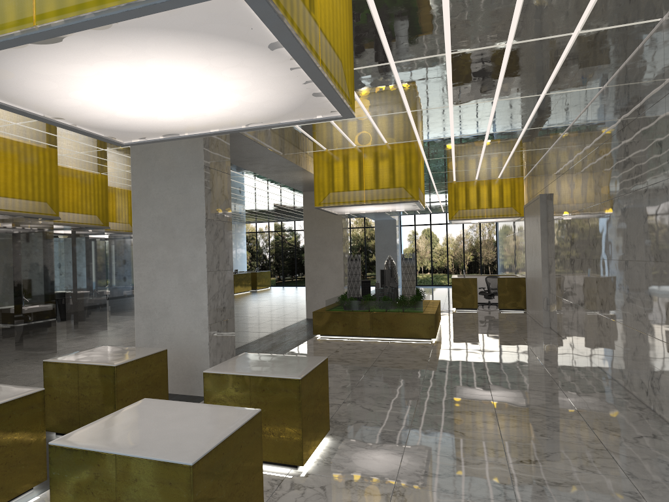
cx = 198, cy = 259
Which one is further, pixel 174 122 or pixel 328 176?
pixel 328 176

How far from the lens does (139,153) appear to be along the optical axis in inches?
437

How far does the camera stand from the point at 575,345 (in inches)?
583

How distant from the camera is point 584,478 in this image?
6333mm

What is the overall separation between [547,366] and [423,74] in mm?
7302

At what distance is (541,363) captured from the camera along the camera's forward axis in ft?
42.7

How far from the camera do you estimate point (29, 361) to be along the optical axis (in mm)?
14755

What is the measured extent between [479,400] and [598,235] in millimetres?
5302

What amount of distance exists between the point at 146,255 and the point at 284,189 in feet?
55.5

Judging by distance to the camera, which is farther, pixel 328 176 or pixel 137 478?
pixel 328 176

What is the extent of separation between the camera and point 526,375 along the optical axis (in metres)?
11.7

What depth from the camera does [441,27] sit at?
8155mm

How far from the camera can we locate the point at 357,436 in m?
8.02

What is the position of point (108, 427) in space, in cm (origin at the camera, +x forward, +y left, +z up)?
(483, 79, -146)

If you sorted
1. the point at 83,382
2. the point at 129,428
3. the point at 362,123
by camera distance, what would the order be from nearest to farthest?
1. the point at 129,428
2. the point at 83,382
3. the point at 362,123

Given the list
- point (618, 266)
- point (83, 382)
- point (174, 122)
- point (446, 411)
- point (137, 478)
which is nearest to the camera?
point (137, 478)

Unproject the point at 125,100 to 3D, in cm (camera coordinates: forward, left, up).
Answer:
(540, 70, 154)

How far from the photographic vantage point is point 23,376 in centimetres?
1287

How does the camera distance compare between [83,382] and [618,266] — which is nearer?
[83,382]

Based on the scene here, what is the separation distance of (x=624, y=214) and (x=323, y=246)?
1344cm

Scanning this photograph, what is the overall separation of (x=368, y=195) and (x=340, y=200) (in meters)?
0.85

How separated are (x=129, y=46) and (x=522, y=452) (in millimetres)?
6946

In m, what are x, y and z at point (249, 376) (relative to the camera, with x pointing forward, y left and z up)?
(6.92, -0.63, -1.46)
